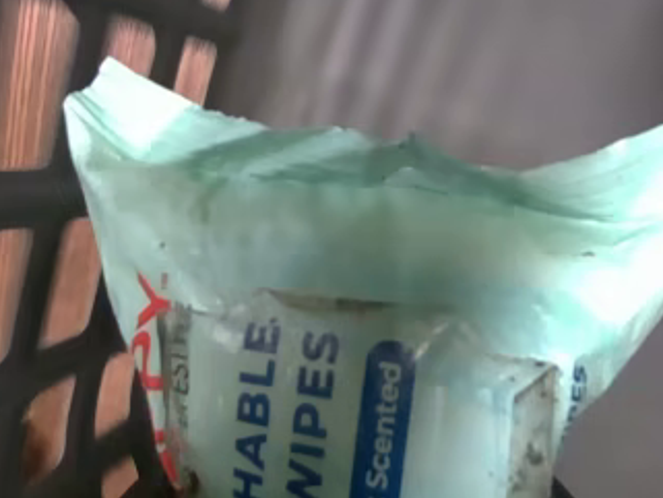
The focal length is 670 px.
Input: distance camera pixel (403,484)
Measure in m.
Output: 0.067 m
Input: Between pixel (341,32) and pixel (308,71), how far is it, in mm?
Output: 12 mm
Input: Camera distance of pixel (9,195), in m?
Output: 0.100 m
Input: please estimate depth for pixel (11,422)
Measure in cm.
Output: 12.1 cm
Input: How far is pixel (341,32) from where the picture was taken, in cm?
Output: 15.6 cm
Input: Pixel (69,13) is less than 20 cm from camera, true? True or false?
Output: true
